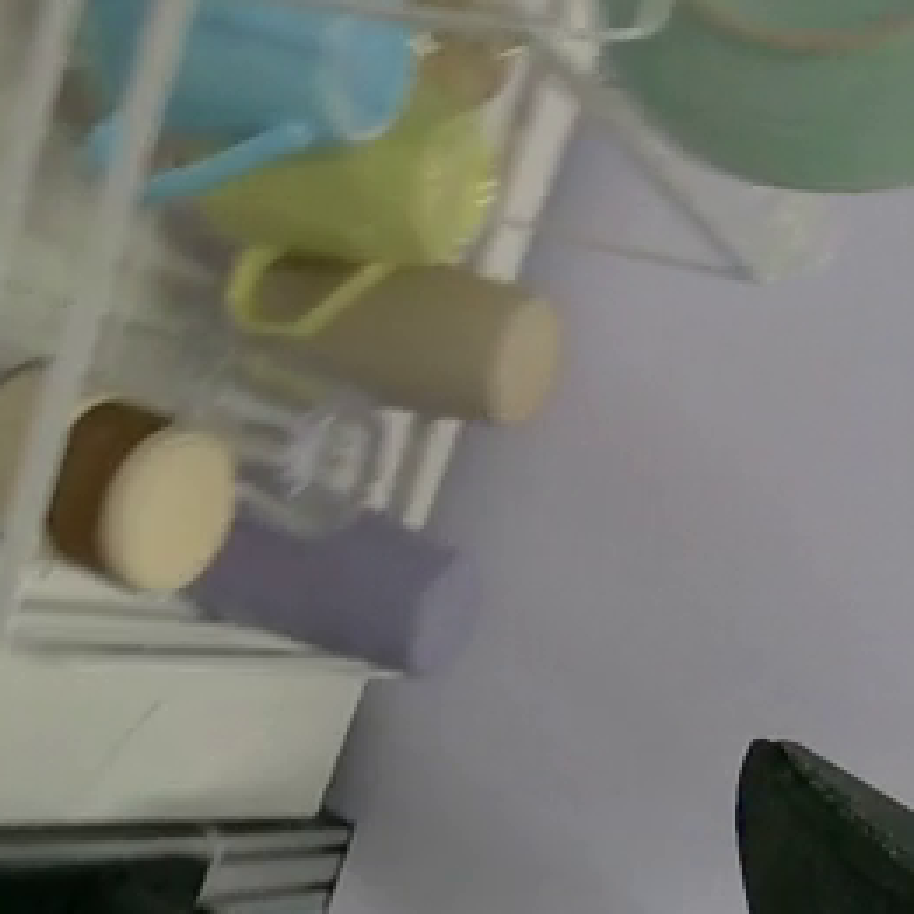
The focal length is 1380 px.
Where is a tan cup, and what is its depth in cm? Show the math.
Pixel: (439, 341)
Endpoints: (233, 313), (559, 356)
Size in pixels = √((559 − 233)² + (356 − 313)²) = 329 px
True size ≈ 15.0 cm
Distance = focal length × true size / size in pixels = 1380 × 15.0 / 329 = 62.9 cm
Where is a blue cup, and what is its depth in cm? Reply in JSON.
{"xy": [281, 82], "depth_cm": 47.5}
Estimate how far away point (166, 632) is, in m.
0.75
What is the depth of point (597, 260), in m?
0.98
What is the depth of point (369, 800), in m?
1.02
